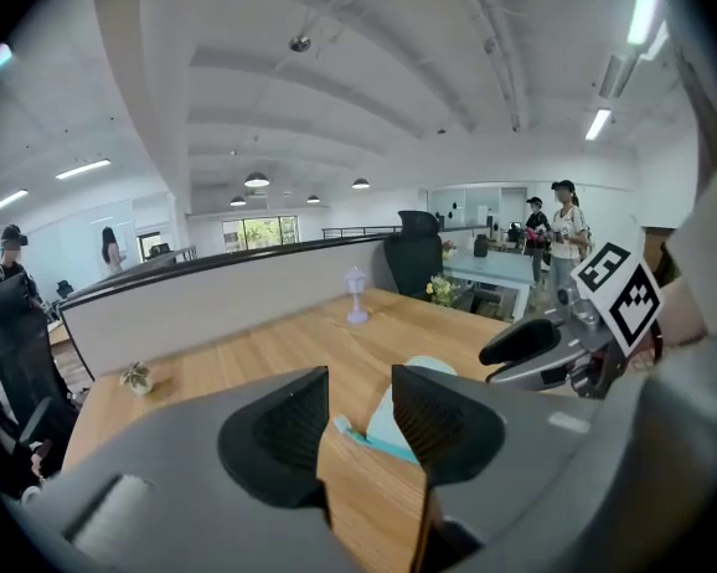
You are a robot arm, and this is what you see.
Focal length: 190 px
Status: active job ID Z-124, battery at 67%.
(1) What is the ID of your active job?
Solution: It is Z-124.
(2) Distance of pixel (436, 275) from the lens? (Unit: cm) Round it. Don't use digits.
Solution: One hundred eighteen centimetres
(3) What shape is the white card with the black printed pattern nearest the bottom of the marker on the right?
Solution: Square
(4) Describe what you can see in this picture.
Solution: Your gripper is over a wooden desk with a toothbrush, a small lilac lamp-post ornament and a little potted plant on it, in a white office with people in the background.
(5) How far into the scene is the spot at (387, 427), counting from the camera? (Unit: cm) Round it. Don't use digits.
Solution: Twenty-seven centimetres
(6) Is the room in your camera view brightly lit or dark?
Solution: The room is brightly lit.
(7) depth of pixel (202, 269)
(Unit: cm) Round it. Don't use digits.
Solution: Fifty centimetres
